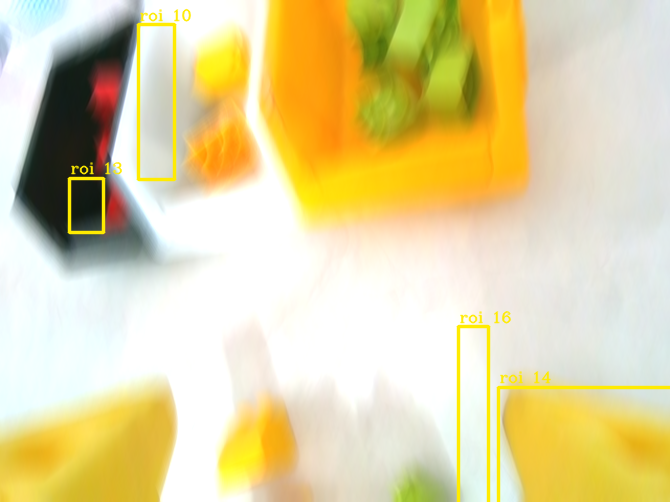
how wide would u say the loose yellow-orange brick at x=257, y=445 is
about 4.2 centimeters
